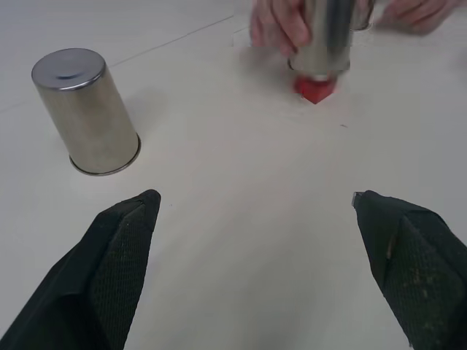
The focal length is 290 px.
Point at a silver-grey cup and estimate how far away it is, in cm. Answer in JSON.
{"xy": [71, 78], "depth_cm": 19.0}
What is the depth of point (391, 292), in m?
0.077
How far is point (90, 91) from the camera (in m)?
0.193
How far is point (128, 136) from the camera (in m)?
0.241
